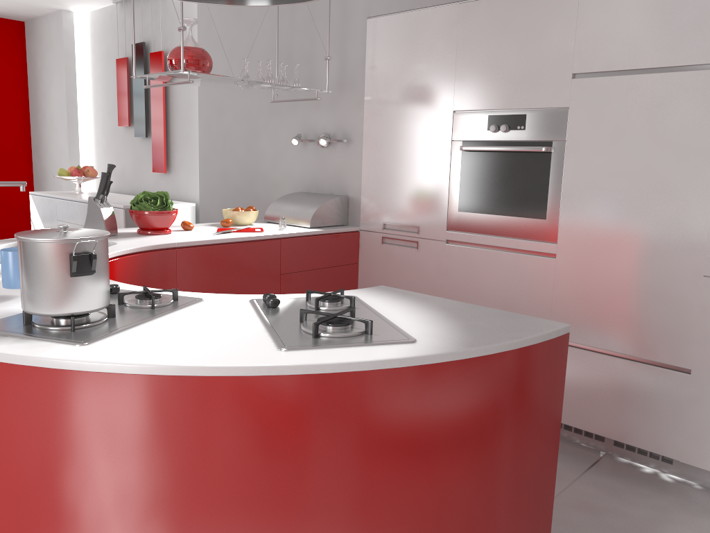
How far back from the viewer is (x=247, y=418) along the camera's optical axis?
45.4 inches

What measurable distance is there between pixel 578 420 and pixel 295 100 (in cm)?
223

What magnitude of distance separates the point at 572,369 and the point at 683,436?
50 cm

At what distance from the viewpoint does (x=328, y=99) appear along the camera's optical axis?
3.64 metres

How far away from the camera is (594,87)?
259 cm

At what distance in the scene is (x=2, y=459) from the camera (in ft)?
3.96

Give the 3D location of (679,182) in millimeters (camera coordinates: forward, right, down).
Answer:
(2404, 1268, -329)

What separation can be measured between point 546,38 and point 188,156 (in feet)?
10.6

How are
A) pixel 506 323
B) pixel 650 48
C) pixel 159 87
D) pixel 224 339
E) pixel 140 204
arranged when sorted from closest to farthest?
pixel 224 339, pixel 506 323, pixel 650 48, pixel 140 204, pixel 159 87

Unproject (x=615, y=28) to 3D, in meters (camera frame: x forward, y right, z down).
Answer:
(2.51, 1.06, -0.97)

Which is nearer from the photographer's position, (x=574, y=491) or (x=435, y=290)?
(x=574, y=491)

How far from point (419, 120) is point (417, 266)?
2.53 ft

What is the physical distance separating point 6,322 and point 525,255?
7.20 feet

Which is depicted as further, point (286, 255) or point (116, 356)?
point (286, 255)

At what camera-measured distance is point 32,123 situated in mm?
6683

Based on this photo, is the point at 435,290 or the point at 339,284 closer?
the point at 435,290

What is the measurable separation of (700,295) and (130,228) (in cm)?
262

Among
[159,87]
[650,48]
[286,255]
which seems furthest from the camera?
[159,87]

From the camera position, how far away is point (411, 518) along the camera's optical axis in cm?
129

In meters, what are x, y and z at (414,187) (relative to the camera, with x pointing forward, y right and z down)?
(3.28, 0.32, -0.42)

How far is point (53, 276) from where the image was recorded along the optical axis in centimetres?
127

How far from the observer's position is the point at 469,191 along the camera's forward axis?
305 centimetres

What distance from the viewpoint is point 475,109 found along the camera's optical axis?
298cm
